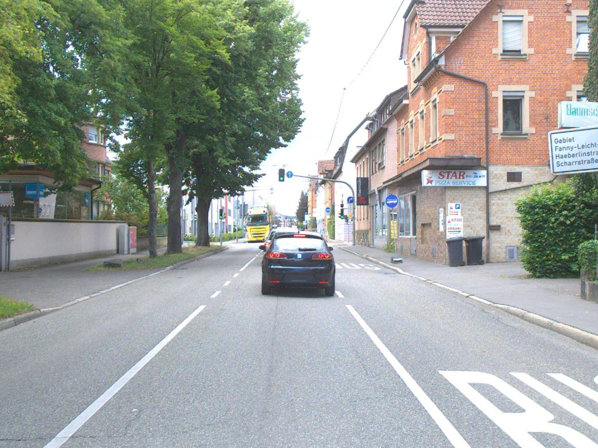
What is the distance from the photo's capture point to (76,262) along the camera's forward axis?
27.4 m

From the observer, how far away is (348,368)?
277 inches

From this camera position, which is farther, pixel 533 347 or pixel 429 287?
pixel 429 287

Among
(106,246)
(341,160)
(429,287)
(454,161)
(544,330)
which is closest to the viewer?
(544,330)

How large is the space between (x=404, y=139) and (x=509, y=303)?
22599 millimetres

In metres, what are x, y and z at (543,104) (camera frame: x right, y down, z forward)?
(9.72, -4.54, 25.44)

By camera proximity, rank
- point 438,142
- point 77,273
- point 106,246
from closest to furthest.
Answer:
1. point 77,273
2. point 438,142
3. point 106,246

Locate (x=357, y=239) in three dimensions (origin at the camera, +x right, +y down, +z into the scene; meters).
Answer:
(5.23, 1.26, 56.67)

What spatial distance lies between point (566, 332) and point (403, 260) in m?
19.5

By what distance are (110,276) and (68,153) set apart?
4184 millimetres

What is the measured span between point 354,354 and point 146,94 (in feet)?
74.5

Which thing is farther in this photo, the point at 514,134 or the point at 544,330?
the point at 514,134

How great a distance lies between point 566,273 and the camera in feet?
59.5

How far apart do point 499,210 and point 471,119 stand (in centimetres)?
362

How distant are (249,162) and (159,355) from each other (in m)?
38.5

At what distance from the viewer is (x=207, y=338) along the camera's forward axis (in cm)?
908

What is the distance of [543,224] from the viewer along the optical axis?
59.5 ft

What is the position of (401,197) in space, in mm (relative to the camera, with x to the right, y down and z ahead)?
(5608, -1396, 34947)

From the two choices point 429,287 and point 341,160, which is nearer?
point 429,287

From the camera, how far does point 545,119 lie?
25044 millimetres

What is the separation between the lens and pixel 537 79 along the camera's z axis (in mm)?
25482

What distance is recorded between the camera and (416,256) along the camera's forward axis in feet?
102

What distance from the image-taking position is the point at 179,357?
7.58 m
